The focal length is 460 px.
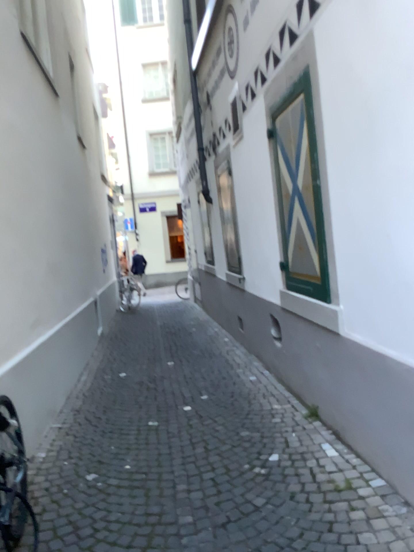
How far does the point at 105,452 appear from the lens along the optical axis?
10.4 ft

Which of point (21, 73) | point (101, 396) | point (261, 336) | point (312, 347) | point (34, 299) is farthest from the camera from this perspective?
point (261, 336)

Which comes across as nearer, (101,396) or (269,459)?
(269,459)

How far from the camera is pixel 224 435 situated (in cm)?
330

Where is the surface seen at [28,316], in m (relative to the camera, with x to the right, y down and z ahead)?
(-1.37, 0.36, 3.51)

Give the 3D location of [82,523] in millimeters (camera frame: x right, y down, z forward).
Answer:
(-638, 1306, 2354)

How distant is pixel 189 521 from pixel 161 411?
1.62 meters

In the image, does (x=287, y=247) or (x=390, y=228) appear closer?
(x=390, y=228)

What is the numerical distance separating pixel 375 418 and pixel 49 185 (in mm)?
3757

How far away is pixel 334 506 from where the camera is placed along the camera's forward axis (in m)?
2.27

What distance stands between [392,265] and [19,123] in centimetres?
310

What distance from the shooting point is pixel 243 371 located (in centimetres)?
486

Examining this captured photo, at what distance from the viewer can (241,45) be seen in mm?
4422

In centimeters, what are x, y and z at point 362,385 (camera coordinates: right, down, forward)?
(88, 65, 258)

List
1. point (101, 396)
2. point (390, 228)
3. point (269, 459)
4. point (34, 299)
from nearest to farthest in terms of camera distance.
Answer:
1. point (390, 228)
2. point (269, 459)
3. point (34, 299)
4. point (101, 396)

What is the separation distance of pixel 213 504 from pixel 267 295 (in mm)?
2206

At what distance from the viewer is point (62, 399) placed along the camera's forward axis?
419 centimetres

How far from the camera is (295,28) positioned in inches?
115

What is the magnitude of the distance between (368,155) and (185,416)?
8.29ft

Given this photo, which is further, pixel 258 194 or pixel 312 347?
pixel 258 194

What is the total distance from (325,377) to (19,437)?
6.71 feet

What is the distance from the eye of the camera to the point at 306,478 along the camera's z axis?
2.56m

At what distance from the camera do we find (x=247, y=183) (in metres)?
4.78
